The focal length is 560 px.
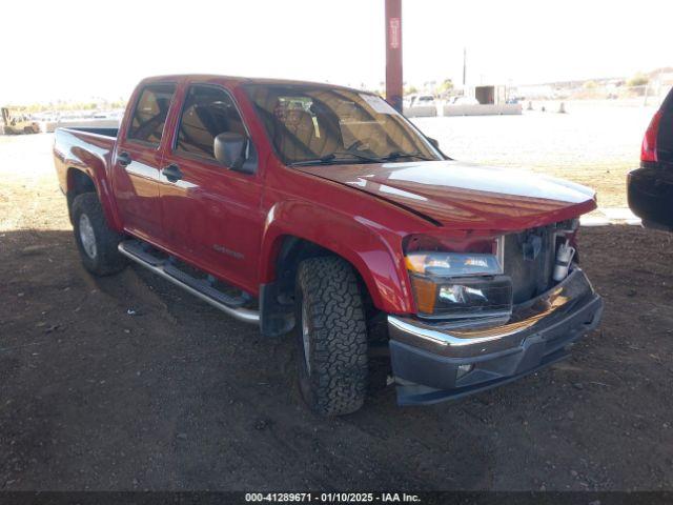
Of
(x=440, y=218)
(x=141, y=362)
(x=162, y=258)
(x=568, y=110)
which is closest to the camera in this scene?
(x=440, y=218)

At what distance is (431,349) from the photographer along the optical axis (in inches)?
96.0

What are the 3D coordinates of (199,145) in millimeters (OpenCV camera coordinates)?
(-929, -723, 3795)

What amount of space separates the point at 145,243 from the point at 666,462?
412cm

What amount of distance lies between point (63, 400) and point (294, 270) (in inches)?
60.1

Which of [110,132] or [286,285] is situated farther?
[110,132]

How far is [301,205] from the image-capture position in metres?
2.91

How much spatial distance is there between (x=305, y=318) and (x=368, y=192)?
77cm

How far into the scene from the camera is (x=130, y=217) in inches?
185

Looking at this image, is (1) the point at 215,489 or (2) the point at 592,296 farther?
(2) the point at 592,296

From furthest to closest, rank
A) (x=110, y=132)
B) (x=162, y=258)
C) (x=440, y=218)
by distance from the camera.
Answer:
(x=110, y=132) → (x=162, y=258) → (x=440, y=218)

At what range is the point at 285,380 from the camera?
11.3 ft

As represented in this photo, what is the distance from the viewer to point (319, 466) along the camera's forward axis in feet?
8.78

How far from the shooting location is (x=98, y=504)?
7.95ft

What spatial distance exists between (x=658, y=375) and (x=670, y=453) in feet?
2.72

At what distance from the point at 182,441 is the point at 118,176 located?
264cm

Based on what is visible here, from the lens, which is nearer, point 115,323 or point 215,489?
point 215,489

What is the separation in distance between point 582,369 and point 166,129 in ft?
10.8

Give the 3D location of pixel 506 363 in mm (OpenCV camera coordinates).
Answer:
(767, 501, 2529)

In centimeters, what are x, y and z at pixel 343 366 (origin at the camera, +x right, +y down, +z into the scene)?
(3, 57, 281)

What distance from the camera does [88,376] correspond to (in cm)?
352

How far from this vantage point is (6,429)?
2.95m

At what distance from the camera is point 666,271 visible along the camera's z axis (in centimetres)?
517
